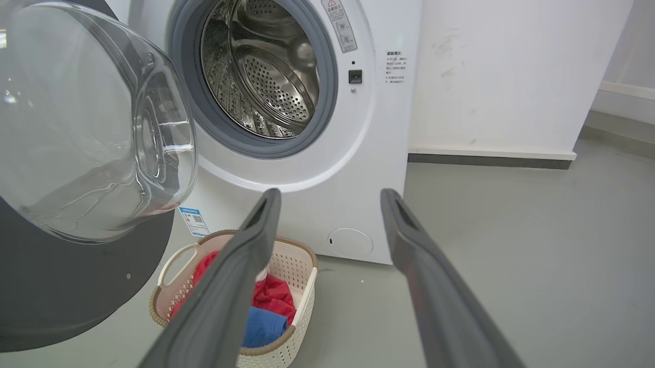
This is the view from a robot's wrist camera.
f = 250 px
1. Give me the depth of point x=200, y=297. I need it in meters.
0.064
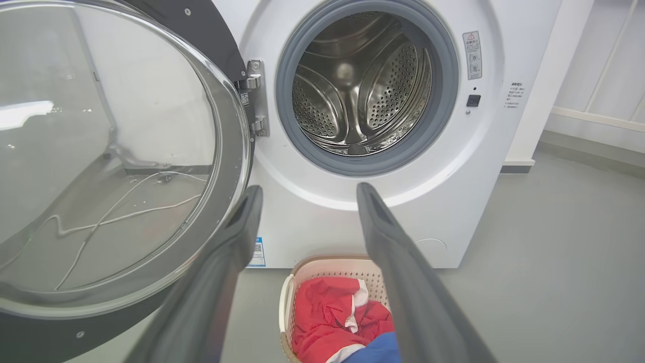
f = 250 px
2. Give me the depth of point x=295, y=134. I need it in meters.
0.501
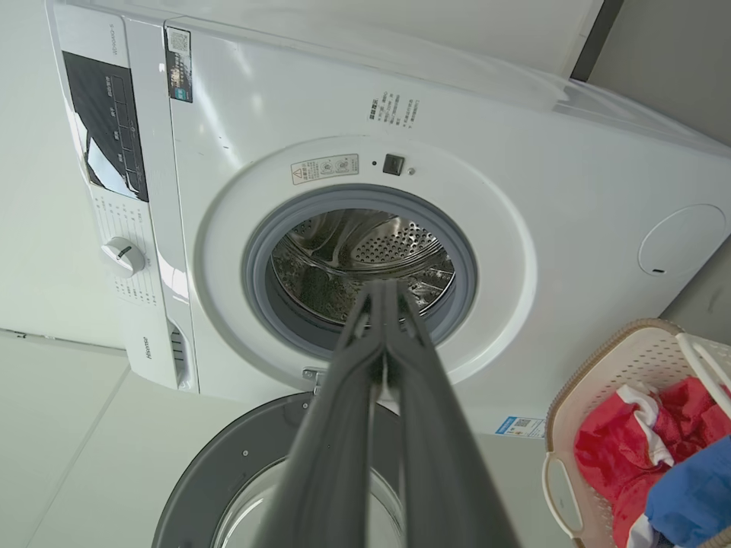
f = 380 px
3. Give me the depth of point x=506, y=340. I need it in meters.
0.587
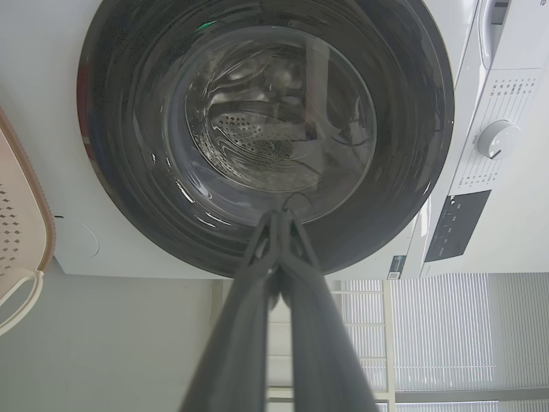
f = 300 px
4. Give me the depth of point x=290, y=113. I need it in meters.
0.452
